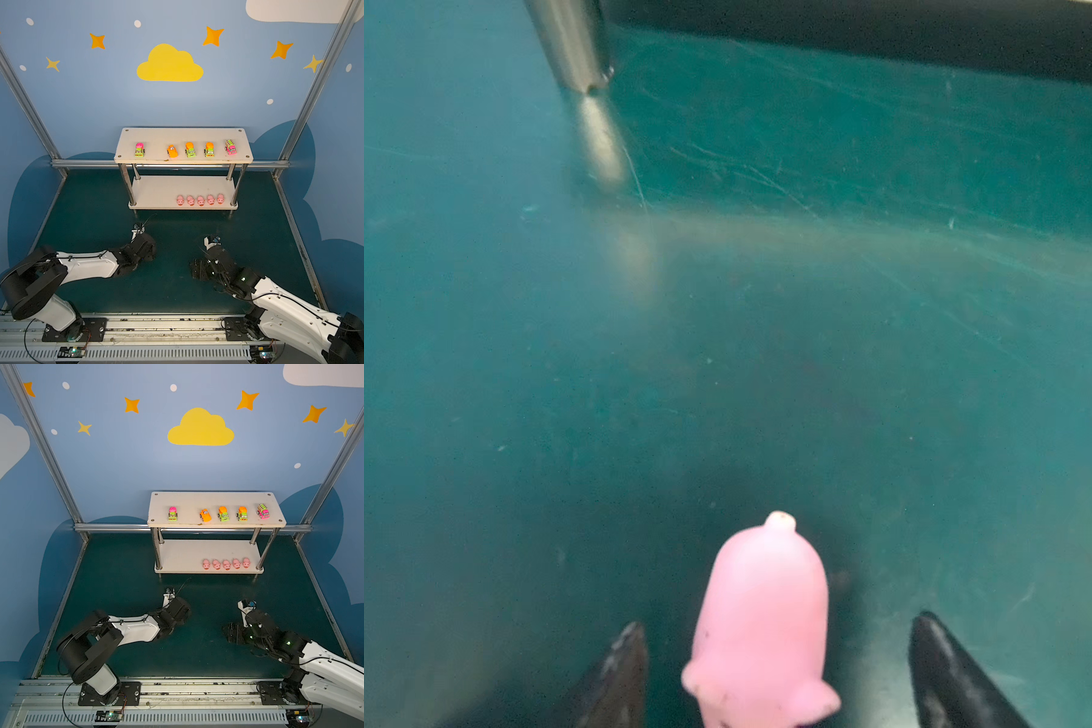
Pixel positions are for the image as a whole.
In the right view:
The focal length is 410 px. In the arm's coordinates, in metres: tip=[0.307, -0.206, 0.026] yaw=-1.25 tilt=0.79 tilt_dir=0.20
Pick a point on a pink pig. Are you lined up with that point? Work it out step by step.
Pink pig: pixel (763, 617)
Where the gripper would land if lowered straight down: (772, 636)
Offset right in the picture: about -0.002 m
Offset up in the picture: about 0.004 m
Picture right, in the arm's axes = (cos(yaw), sin(yaw)) = (cos(-1.25), sin(-1.25)) = (0.315, -0.949)
Picture up, in the arm's axes = (-sin(yaw), cos(yaw)) = (0.949, 0.315)
Move = offset right * picture right + offset up * picture up = -0.002 * (0.315, -0.949) + 0.004 * (0.949, 0.315) = (0.003, 0.003) m
New position = tip + move = (0.307, -0.206) + (0.003, 0.003) = (0.310, -0.203) m
Length of the move = sqrt(0.003^2 + 0.003^2) = 0.004 m
Lined up (within 0.02 m)? 0.004 < 0.02, so yes
